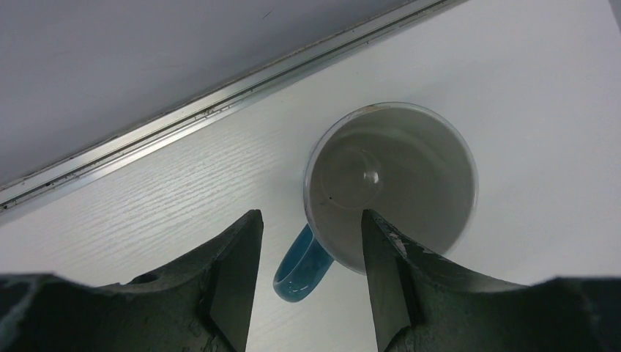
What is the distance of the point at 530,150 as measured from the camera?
261 millimetres

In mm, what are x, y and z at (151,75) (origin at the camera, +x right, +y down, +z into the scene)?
(-102, -63, 196)

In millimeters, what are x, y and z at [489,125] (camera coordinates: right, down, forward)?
(142, -42, 257)

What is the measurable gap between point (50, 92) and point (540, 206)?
1.150ft

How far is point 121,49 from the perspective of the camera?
0.157 m

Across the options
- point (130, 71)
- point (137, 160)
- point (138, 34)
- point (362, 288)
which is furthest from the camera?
point (362, 288)

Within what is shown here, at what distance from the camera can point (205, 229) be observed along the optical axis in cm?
23.8

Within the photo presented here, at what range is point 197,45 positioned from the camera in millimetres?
187

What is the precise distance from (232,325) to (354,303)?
0.177 m

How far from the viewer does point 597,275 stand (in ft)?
0.895

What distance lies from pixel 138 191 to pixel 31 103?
8.5 cm

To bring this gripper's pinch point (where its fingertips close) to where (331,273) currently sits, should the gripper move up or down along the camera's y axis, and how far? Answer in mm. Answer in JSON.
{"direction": "down", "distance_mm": 57}

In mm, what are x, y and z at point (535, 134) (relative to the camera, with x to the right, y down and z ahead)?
(183, -35, 261)

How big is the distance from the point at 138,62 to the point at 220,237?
126mm

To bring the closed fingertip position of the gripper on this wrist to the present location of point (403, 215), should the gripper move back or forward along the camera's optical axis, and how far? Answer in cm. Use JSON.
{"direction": "forward", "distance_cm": 4.1}

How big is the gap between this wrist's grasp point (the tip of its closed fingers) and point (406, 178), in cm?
7.3

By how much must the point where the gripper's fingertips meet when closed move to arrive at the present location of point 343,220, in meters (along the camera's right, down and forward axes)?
(0.021, 0.010, 0.061)

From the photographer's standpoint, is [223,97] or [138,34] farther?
[223,97]

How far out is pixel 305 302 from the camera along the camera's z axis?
0.248m

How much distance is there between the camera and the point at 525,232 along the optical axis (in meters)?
0.264

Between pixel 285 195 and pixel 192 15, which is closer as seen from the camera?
pixel 192 15

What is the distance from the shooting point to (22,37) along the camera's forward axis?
12.1 cm

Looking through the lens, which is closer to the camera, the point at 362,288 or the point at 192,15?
the point at 192,15

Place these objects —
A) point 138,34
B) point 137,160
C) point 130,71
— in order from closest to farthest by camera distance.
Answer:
point 138,34
point 130,71
point 137,160

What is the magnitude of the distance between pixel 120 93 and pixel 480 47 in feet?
0.877

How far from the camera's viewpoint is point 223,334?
0.278ft

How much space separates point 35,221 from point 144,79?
13.7 centimetres
